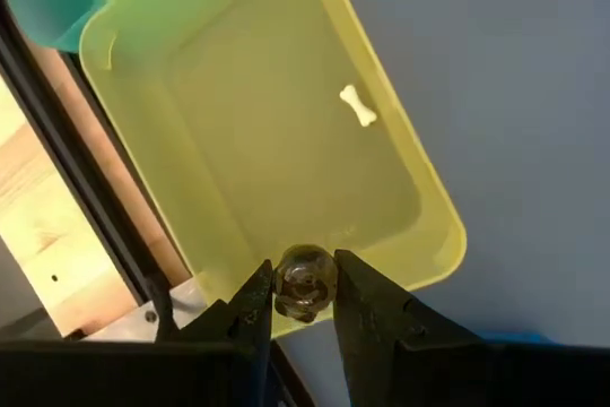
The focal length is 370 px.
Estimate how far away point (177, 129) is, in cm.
24.2
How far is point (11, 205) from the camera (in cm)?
32.2
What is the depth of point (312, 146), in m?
0.224
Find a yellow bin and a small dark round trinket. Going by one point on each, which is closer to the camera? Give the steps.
Yellow bin: pixel (227, 135), depth: about 24.0 cm
Small dark round trinket: pixel (304, 282), depth: about 9.3 cm
Depths: 9.3 < 24.0
Closer to the camera: small dark round trinket
